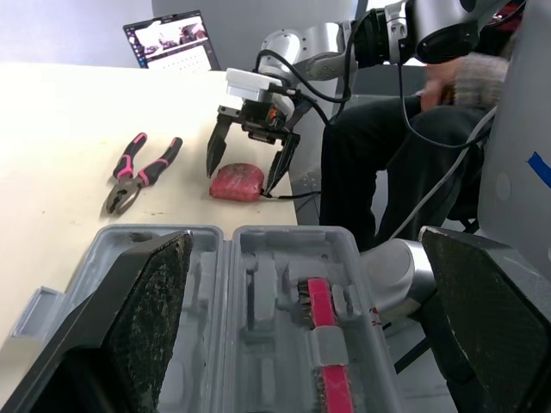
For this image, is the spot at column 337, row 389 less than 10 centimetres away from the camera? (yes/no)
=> No
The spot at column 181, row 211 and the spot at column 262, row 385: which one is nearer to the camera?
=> The spot at column 262, row 385
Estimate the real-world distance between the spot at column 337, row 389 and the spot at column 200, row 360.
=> 9.5 centimetres
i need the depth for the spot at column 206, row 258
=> 29.8 centimetres
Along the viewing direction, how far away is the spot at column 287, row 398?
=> 22.9 centimetres
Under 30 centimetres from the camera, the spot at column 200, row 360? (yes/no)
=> Yes
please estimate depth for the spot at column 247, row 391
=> 23.0 centimetres
